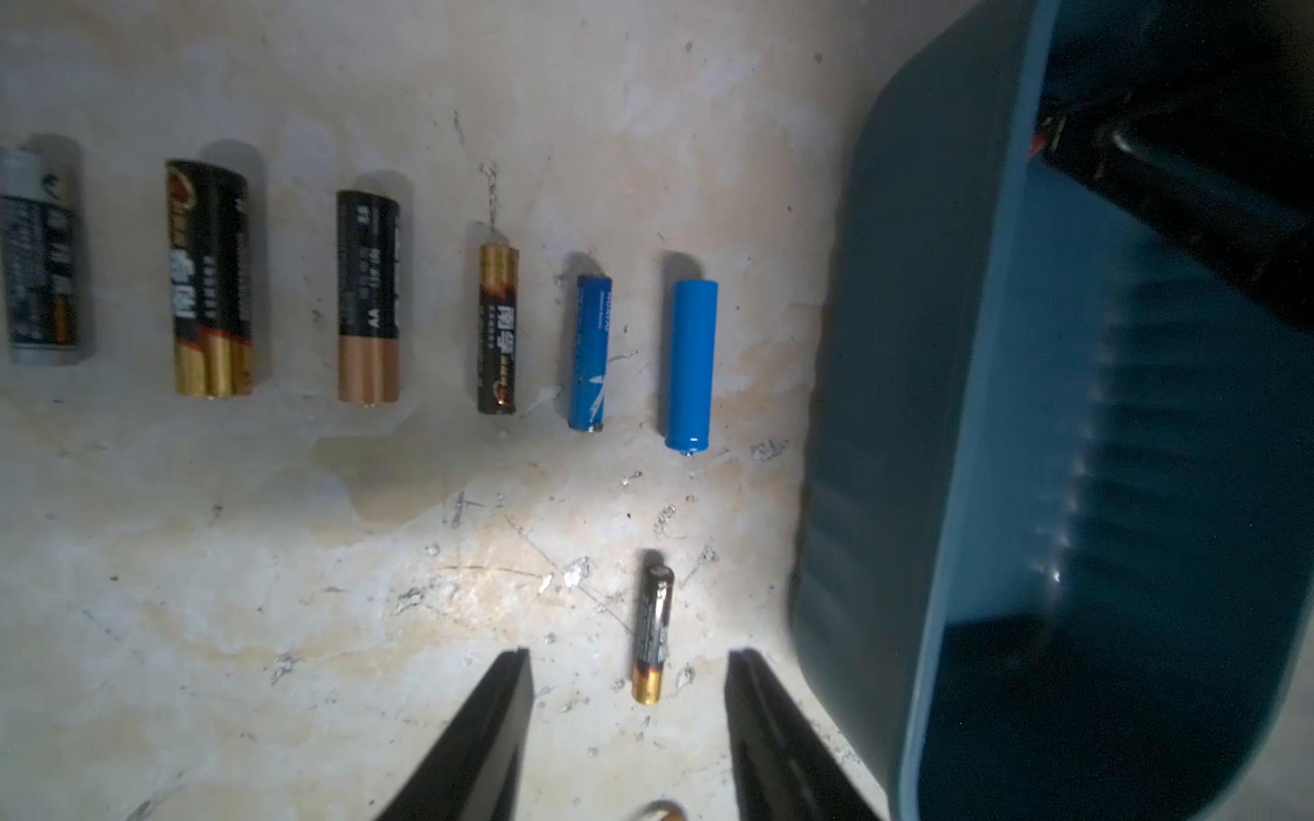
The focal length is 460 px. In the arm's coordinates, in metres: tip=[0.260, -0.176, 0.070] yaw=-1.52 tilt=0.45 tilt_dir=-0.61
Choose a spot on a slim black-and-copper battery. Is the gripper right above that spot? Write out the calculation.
Slim black-and-copper battery: at (659, 579)
Going straight down, the gripper lands at: (591, 555)
Error right in the picture: about 0.021 m
Error up in the picture: about -0.007 m
Picture right, in the arm's axes = (cos(yaw), sin(yaw)) = (cos(-1.52), sin(-1.52)) = (0.051, -0.999)
Picture up, in the arm's axes = (-sin(yaw), cos(yaw)) = (0.999, 0.051)
Move = error right * picture right + error up * picture up = 0.021 * (0.051, -0.999) + (-0.007) * (0.999, 0.051) = (-0.006, -0.021) m
Goal = tip + move = (0.260, -0.176) + (-0.006, -0.021) = (0.254, -0.197) m
Distance to move = sqrt((-0.006)^2 + (-0.021)^2) = 0.022 m
Lined up (within 0.02 m)? 0.022 >= 0.02, so no
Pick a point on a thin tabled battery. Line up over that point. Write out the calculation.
Thin tabled battery: at (367, 212)
Going straight down, the gripper lands at: (591, 555)
Error right in the picture: about -0.055 m
Error up in the picture: about 0.093 m
Picture right, in the arm's axes = (cos(yaw), sin(yaw)) = (cos(-1.52), sin(-1.52)) = (0.051, -0.999)
Picture up, in the arm's axes = (-sin(yaw), cos(yaw)) = (0.999, 0.051)
Move = error right * picture right + error up * picture up = -0.055 * (0.051, -0.999) + 0.093 * (0.999, 0.051) = (0.090, 0.060) m
Goal = tip + move = (0.260, -0.176) + (0.090, 0.060) = (0.350, -0.116) m
Distance to move = sqrt(0.090^2 + 0.060^2) = 0.108 m
Lined up before moving (within 0.02 m)? 0.108 >= 0.02, so no
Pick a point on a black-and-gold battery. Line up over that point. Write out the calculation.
Black-and-gold battery: at (207, 189)
Going straight down, the gripper lands at: (591, 555)
Error right in the picture: about -0.087 m
Error up in the picture: about 0.096 m
Picture right, in the arm's axes = (cos(yaw), sin(yaw)) = (cos(-1.52), sin(-1.52)) = (0.051, -0.999)
Picture up, in the arm's axes = (-sin(yaw), cos(yaw)) = (0.999, 0.051)
Move = error right * picture right + error up * picture up = -0.087 * (0.051, -0.999) + 0.096 * (0.999, 0.051) = (0.091, 0.092) m
Goal = tip + move = (0.260, -0.176) + (0.091, 0.092) = (0.351, -0.084) m
Distance to move = sqrt(0.091^2 + 0.092^2) = 0.129 m
Lined up before moving (within 0.02 m)? 0.129 >= 0.02, so no
